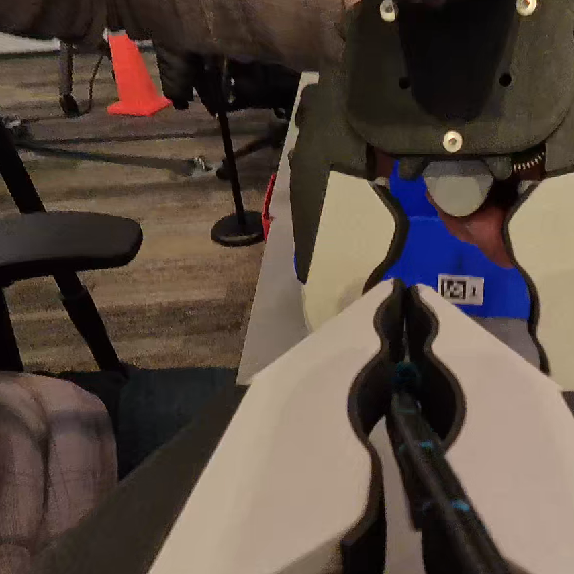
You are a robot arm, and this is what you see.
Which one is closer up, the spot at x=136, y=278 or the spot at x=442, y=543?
The spot at x=442, y=543.

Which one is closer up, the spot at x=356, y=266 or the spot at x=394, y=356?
The spot at x=394, y=356.

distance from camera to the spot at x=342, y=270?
7.4 inches.

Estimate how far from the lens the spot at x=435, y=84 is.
6.5 inches.

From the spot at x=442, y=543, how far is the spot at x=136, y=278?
80.1 inches.

